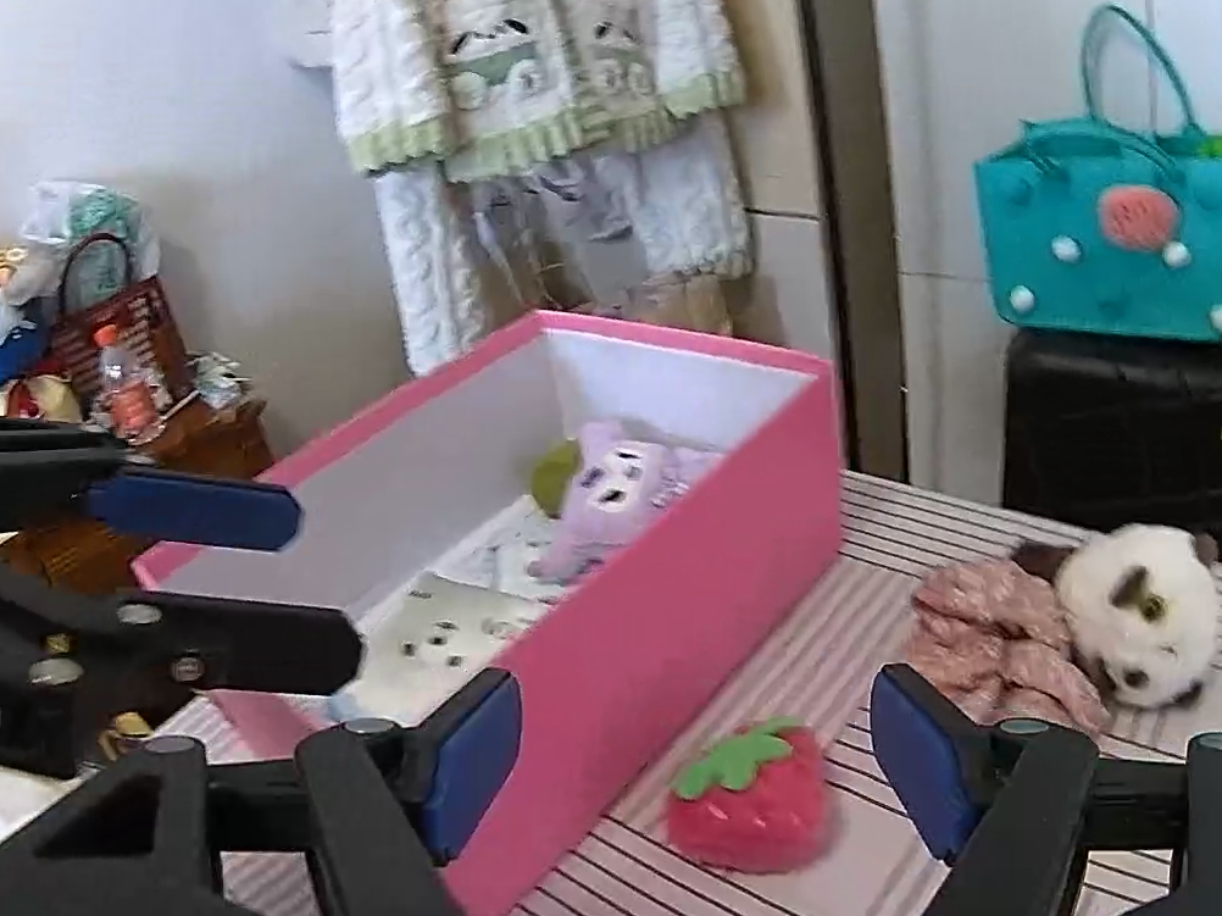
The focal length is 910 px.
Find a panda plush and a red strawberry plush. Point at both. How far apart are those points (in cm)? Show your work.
Panda plush: pixel (1140, 608), depth ≈ 32.8 cm
Red strawberry plush: pixel (750, 790), depth ≈ 31.9 cm
Gap in the image plane ≈ 16.9 cm
Depth gap = 32.8 − 31.9 = 0.9 cm
Total distance = √(gap in the image plane² + depth gap²) = √(16.9² + 0.9²) = 16.9 cm
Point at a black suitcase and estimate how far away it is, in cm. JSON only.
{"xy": [1153, 418], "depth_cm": 88.1}
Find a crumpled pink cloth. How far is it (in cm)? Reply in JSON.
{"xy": [994, 632], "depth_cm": 37.5}
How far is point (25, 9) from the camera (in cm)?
101.1
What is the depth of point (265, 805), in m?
0.08
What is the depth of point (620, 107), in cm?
116.2
